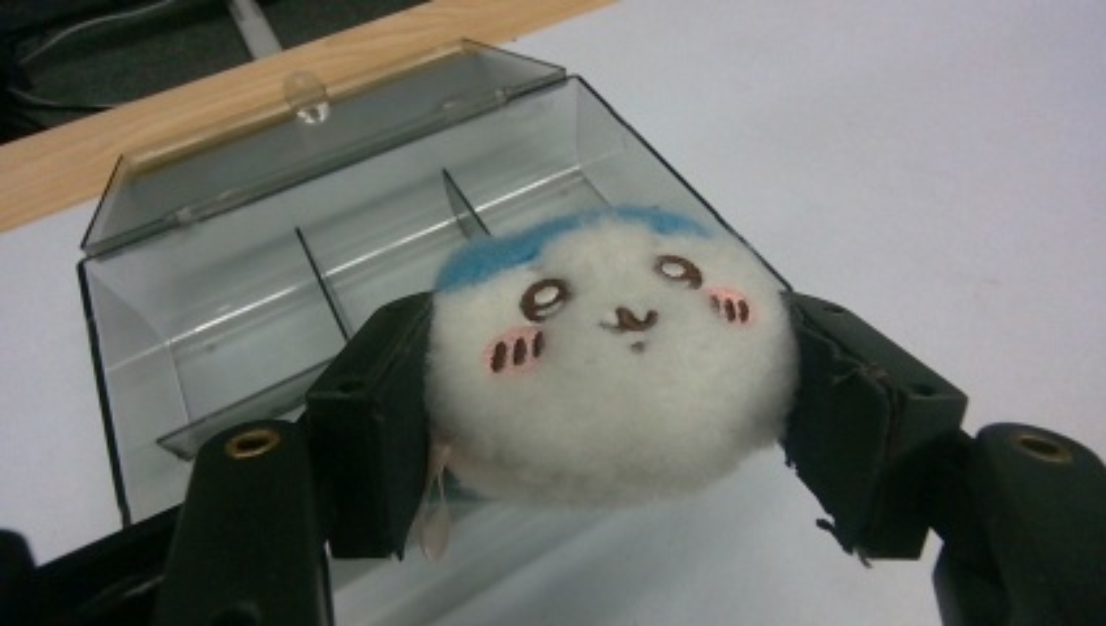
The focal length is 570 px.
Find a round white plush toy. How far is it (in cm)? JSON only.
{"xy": [611, 369], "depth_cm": 6.9}
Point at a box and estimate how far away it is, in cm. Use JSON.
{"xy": [290, 217], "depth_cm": 20.7}
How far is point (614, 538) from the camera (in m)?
0.170
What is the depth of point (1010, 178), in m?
0.252
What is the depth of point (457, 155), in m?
0.225
